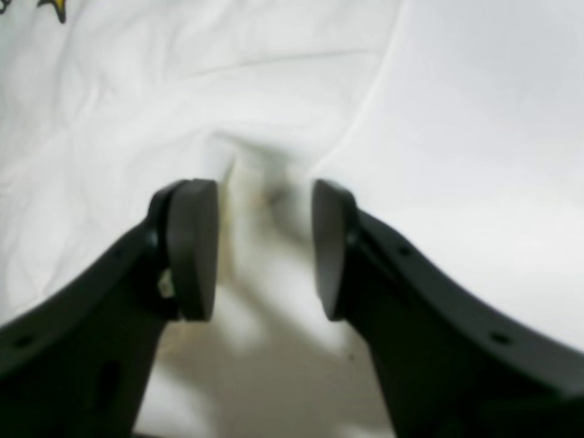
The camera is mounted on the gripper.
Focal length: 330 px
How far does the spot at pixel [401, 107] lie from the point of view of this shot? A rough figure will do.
139 millimeters
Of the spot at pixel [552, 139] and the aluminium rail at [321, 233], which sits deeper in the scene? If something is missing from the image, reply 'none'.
none
